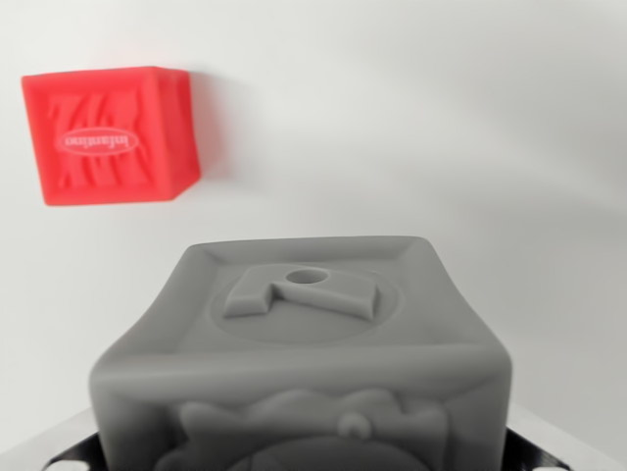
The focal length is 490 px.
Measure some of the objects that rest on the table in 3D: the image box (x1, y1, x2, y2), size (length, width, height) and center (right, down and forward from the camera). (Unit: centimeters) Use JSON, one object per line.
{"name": "red rubber block", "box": [23, 67, 200, 205], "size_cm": [5.6, 5.3, 5.2], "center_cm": [-8.6, -4.6, 23.0]}

